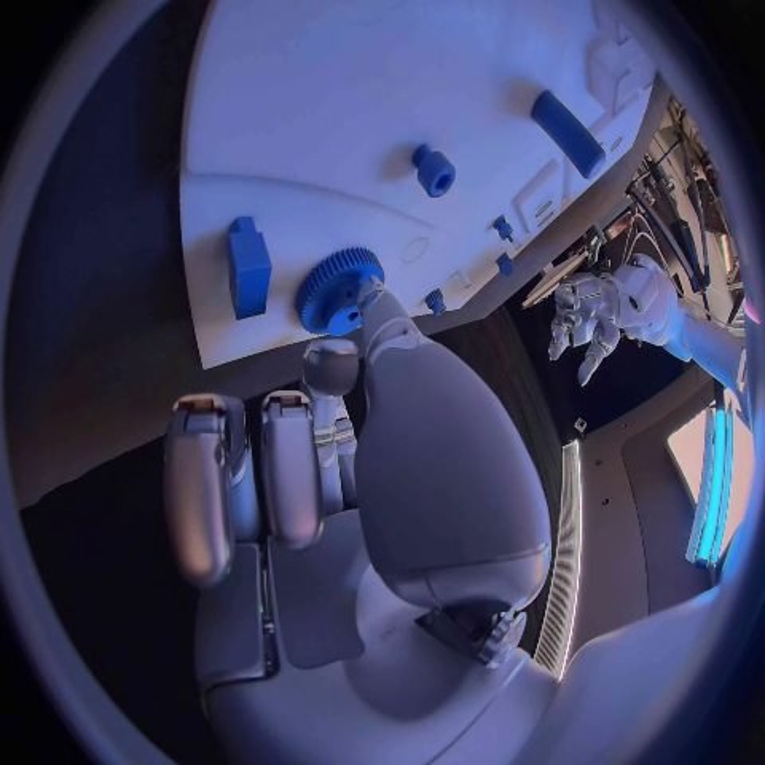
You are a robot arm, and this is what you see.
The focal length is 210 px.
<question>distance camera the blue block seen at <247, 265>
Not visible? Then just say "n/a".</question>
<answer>0.058 meters</answer>
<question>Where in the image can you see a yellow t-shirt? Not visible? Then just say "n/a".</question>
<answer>n/a</answer>
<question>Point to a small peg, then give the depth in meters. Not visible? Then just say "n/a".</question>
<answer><432, 169>, 0.060 meters</answer>
